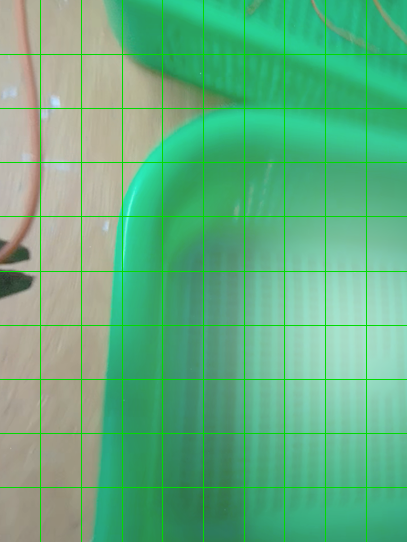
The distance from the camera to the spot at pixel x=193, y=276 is 25.1 centimeters.
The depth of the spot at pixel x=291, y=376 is 25.9 centimeters.
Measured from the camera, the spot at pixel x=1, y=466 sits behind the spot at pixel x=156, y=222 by 6.0 centimeters.
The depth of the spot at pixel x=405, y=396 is 27.9 centimeters.
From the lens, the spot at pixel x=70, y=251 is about 24.1 centimeters away.
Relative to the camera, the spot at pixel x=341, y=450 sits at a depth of 26.2 centimeters.
